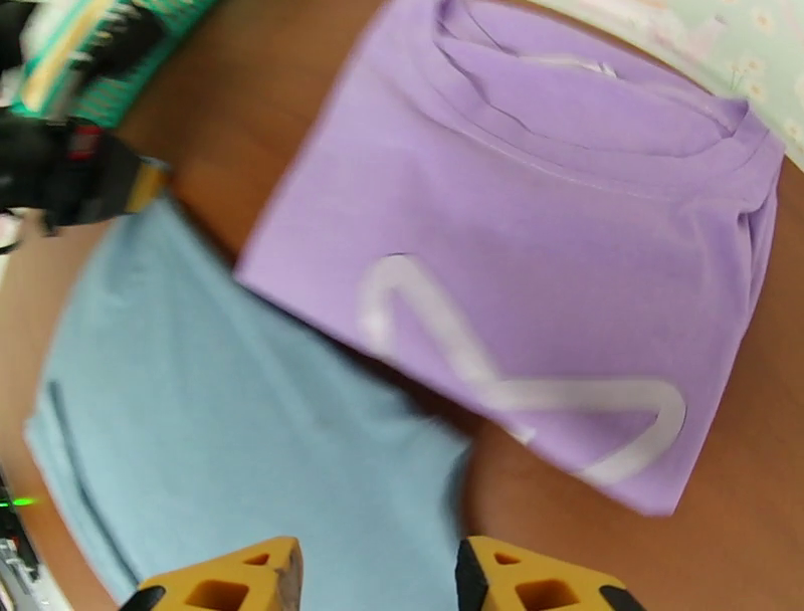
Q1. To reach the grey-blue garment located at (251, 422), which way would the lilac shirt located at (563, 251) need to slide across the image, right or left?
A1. Left.

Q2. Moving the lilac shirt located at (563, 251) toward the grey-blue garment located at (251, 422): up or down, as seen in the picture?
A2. Down.

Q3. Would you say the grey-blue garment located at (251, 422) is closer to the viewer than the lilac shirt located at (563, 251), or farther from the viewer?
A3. Farther.

